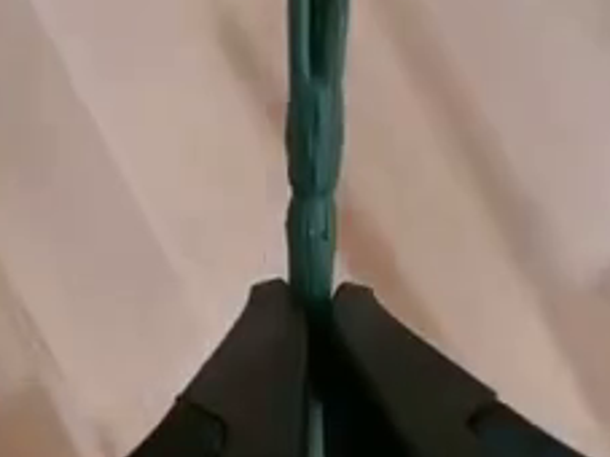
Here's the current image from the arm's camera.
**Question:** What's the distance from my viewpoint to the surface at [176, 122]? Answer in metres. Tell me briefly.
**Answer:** The z-distance from the camera to the surface at [176, 122] is 0.247 m.

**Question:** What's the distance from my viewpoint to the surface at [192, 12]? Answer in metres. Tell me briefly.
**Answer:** The z-distance from the camera to the surface at [192, 12] is 0.243 m.

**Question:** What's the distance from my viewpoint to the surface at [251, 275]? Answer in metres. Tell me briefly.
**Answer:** The z-distance from the camera to the surface at [251, 275] is 0.252 m.

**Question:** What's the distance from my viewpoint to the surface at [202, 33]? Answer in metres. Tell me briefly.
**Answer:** The z-distance from the camera to the surface at [202, 33] is 0.244 m.

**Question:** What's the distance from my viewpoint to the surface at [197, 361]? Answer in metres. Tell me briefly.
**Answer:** The z-distance from the camera to the surface at [197, 361] is 0.254 m.

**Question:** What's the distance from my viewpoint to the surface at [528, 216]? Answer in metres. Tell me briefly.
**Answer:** The z-distance from the camera to the surface at [528, 216] is 0.252 m.

